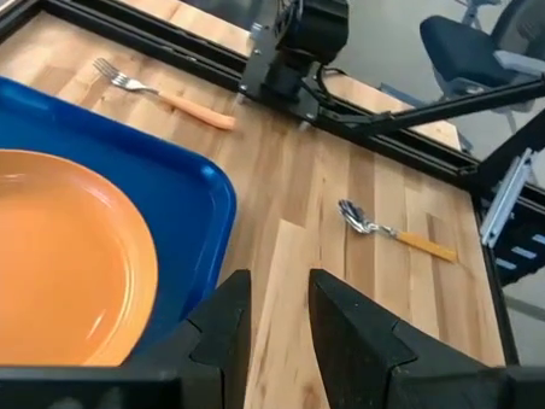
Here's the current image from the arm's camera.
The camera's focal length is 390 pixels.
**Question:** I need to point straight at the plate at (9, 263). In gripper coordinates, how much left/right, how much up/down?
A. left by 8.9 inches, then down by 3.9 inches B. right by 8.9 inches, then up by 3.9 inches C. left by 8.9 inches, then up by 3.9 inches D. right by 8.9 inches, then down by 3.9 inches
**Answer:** A

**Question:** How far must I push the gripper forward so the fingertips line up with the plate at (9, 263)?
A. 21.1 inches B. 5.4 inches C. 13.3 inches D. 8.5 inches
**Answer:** D

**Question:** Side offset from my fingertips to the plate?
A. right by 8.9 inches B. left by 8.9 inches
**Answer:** B

